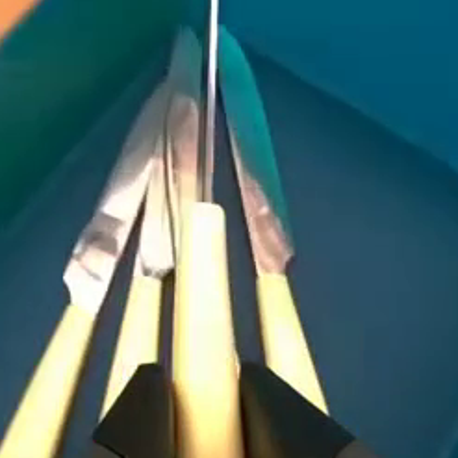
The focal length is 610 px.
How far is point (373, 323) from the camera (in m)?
0.206
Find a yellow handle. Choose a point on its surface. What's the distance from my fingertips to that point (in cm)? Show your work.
Where the fingertips would meet: at (208, 401), depth: about 10.9 cm
Yellow handle: at (26, 453), depth: about 18.9 cm
Ahead = object depth - fingertip depth = 18.9 - 10.9 = 8.0 cm
Right of the fingertips: about -4.9 cm
Down from the fingertips: about 3.0 cm
Distance = sqrt(ahead^2 + right^2 + down^2) = sqrt(8.0^2 + (-4.9)^2 + 3.0^2) = 9.8 cm
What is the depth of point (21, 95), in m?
0.183
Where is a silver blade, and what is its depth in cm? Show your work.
Position in the image: (101, 243)
Opposite edges: (74, 304), (166, 101)
Apparent size = sqrt((166 - 74)^2 + (304 - 101)^2) = 223 px
Real size: about 8.5 cm
Depth = focal length * real size / apparent size = 610 * 8.5 / 223 = 23.3 cm
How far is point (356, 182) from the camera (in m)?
0.220
